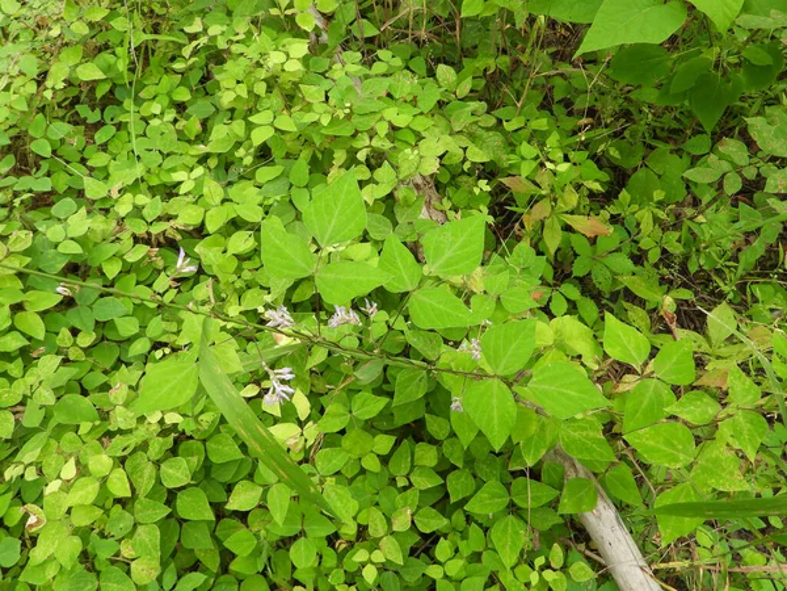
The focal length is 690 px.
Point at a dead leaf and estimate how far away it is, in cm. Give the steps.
Location: (588, 225)
Opposite edges: (560, 217), (611, 233)
Apparent size = √((611 - 560)² + (233 - 217)²) = 53 px
Real size ≈ 5.2 cm
Depth = focal length × real size / apparent size = 690 × 5.2 / 53 = 67.7 cm
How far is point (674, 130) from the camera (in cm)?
79.3
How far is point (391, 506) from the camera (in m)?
0.54
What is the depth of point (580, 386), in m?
0.39
